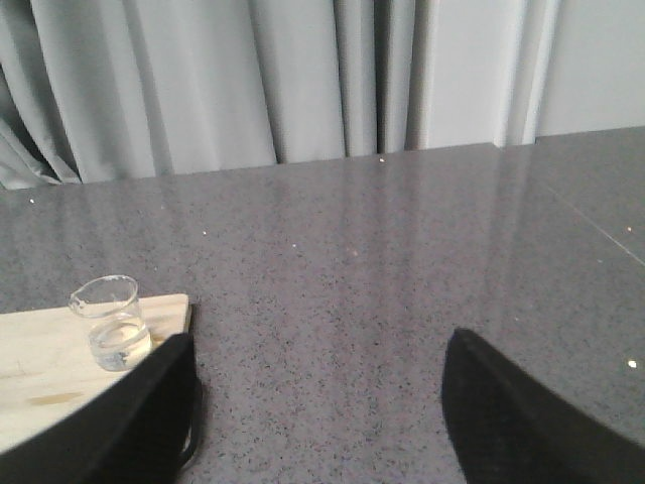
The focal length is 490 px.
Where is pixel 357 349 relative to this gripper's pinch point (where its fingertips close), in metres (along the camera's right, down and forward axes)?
(0.026, 0.069, 0.305)

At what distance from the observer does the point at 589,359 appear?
1.313 feet

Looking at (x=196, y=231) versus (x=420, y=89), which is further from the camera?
(x=420, y=89)

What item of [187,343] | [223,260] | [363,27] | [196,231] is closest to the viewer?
[187,343]

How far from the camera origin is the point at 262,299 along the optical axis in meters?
0.488

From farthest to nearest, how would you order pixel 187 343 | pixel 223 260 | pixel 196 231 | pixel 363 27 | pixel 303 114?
1. pixel 303 114
2. pixel 363 27
3. pixel 196 231
4. pixel 223 260
5. pixel 187 343

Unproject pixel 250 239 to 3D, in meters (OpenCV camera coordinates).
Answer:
(-0.090, 0.010, 0.586)

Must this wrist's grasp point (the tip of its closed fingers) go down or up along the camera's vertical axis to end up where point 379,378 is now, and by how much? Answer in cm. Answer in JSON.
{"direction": "down", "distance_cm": 8.6}

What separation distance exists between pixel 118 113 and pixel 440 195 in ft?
1.568

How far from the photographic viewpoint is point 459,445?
106mm

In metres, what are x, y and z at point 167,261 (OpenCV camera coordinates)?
(-0.178, 0.034, 0.555)

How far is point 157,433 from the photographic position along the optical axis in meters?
0.088

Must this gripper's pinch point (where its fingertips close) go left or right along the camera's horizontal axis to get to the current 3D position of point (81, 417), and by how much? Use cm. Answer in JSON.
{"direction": "left", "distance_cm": 3.9}

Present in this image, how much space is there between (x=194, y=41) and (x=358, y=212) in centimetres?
32.7

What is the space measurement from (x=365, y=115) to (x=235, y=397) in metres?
0.496

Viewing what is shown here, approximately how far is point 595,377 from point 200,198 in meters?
0.513

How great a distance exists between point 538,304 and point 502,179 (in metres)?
0.266

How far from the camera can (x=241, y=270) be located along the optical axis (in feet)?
1.745

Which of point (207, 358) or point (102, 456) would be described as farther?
point (207, 358)

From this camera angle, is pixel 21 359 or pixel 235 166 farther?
pixel 235 166

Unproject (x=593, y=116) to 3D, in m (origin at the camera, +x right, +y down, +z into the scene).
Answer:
(0.431, -0.185, 0.804)

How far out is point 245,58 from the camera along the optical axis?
69.8 centimetres

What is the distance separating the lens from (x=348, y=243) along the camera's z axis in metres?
0.567

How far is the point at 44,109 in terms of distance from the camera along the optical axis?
68.4cm

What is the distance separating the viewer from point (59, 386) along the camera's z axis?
0.382 meters

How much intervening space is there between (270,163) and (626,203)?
1.613 ft

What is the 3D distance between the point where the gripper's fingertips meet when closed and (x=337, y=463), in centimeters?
25.0
